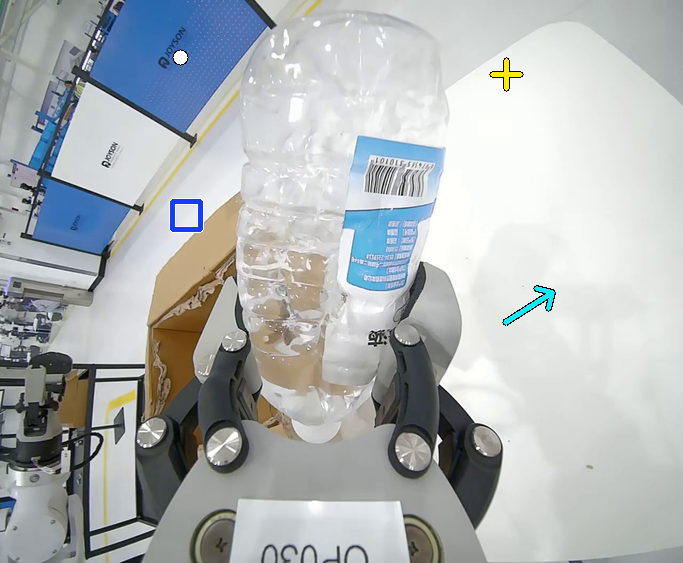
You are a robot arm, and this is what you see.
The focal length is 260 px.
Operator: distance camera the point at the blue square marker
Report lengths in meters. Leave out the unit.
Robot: 2.41
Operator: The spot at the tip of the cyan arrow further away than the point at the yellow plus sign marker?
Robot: Nope.
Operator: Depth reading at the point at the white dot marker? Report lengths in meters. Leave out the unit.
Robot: 2.14
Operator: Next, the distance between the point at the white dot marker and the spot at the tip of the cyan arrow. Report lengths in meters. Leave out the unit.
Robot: 3.09
